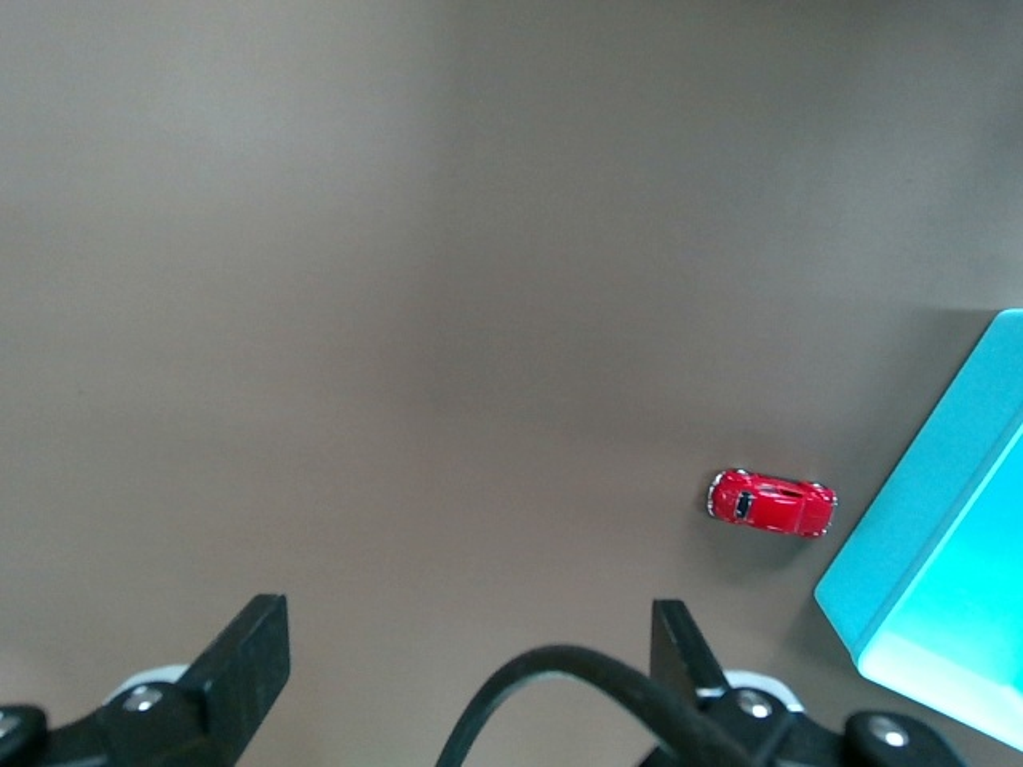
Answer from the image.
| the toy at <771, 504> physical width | 3.9cm. |
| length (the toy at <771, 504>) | 9.2cm. |
